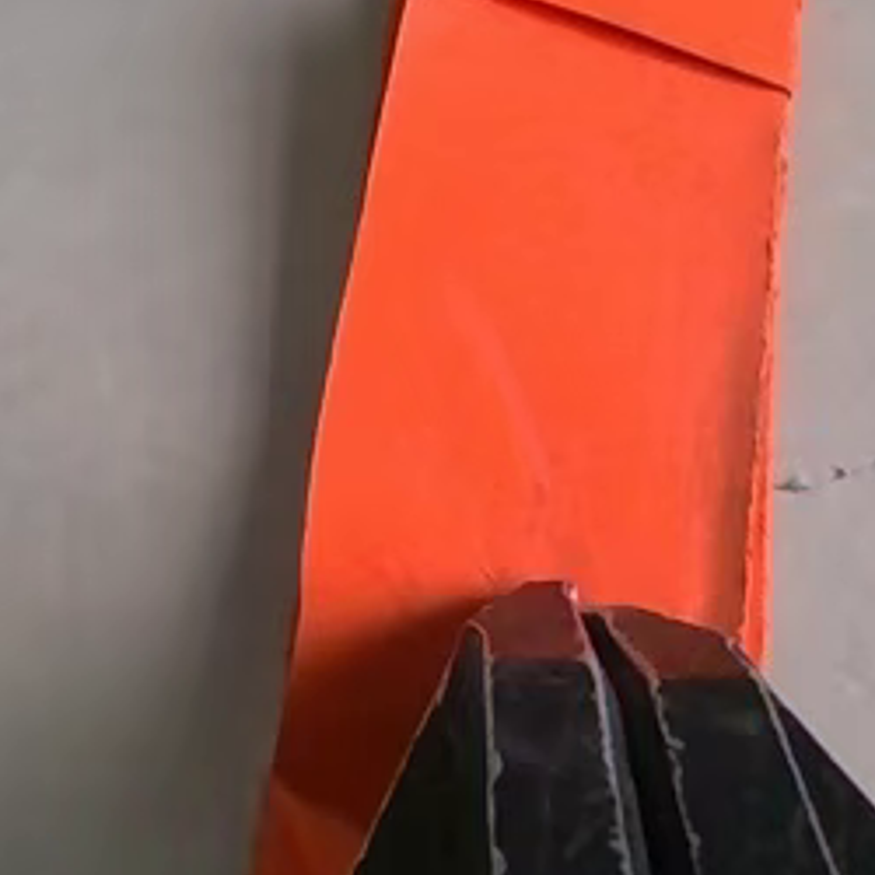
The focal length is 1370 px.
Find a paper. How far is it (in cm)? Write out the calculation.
Pixel: (551, 362)
Opposite edges: (352, 271), (770, 334)
Apparent size = sqrt((770 - 352)^2 + (334 - 271)^2) = 423 px
Actual size: about 3.6 cm
Depth = focal length * actual size / apparent size = 1370 * 3.6 / 423 = 11.7 cm
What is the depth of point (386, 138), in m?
0.12
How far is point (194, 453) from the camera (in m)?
0.11
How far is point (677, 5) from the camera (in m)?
0.13
